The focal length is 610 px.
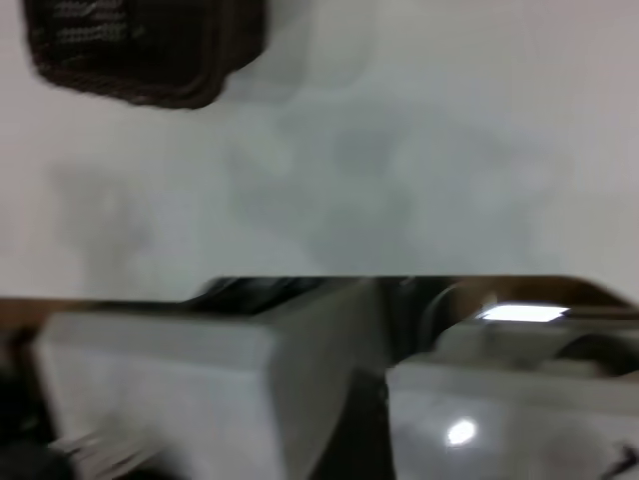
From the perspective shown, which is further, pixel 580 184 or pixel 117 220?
pixel 117 220

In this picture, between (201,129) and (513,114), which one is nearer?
(513,114)

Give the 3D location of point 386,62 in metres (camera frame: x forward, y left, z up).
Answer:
(0.415, -0.050, 0.124)

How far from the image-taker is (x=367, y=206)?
0.450 meters

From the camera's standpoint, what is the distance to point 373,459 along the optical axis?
0.091 meters

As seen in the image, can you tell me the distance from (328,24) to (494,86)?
0.133m

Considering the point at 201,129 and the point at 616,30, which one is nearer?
the point at 616,30

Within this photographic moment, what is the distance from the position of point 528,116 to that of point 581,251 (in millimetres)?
87

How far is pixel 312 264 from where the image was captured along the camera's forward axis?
0.498 metres

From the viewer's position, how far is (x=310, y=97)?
1.512 ft

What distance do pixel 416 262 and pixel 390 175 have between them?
0.214 feet

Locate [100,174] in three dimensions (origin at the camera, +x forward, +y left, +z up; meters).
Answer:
(0.658, 0.230, 0.076)

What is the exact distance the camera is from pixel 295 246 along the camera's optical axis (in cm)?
50.5

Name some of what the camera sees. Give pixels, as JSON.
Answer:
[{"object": "black basket", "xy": [141, 51]}]

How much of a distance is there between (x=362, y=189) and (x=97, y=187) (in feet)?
1.142

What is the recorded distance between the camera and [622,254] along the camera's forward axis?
1.160 ft

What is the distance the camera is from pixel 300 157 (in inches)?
18.91

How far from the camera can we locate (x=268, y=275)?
1.754 feet
